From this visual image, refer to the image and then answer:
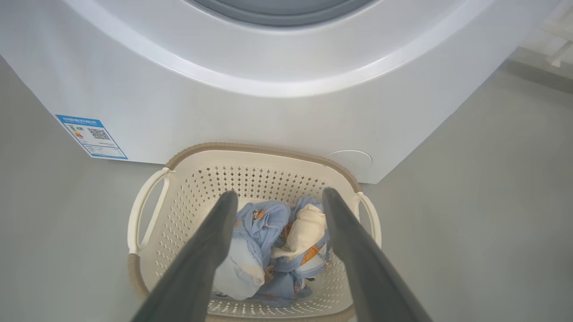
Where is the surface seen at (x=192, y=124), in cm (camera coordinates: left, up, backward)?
(13.6, 4.7, -32.2)

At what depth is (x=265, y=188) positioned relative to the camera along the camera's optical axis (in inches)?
16.43

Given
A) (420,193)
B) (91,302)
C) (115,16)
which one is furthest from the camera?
(420,193)

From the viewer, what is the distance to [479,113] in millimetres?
763

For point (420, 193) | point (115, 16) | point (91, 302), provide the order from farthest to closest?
point (420, 193) > point (91, 302) > point (115, 16)

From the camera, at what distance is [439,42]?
0.22 metres

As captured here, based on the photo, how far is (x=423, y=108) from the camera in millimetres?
300

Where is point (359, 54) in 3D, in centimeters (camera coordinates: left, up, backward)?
(-8.4, 11.7, -24.9)

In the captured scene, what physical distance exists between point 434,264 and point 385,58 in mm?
419

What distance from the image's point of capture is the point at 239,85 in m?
0.27

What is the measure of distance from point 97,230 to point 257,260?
0.922 feet

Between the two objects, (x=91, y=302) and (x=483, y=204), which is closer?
(x=91, y=302)

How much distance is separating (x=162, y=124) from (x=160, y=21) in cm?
15.1

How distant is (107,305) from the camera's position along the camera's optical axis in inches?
12.13

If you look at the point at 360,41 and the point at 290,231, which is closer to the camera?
the point at 360,41

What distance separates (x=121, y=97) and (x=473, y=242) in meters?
0.71

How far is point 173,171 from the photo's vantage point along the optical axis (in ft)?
0.99

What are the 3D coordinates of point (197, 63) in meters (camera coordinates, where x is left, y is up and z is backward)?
(0.102, 0.108, -0.252)

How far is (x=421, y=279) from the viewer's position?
412 mm

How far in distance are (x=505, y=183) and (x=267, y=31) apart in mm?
760

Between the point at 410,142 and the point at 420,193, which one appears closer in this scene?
the point at 410,142

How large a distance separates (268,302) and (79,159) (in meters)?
0.43

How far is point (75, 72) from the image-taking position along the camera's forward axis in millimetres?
242
